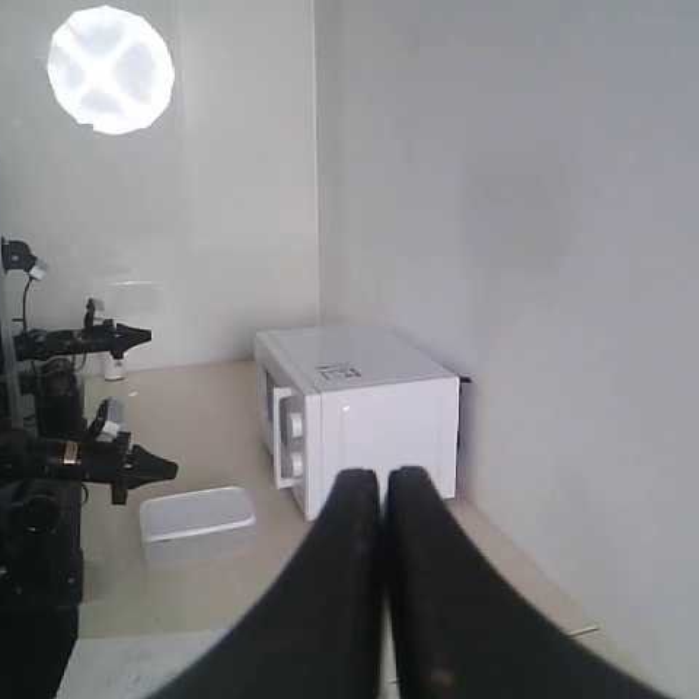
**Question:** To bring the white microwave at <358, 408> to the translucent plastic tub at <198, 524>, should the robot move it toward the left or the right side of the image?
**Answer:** Left

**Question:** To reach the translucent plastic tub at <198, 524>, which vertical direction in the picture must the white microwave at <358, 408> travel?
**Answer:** Down

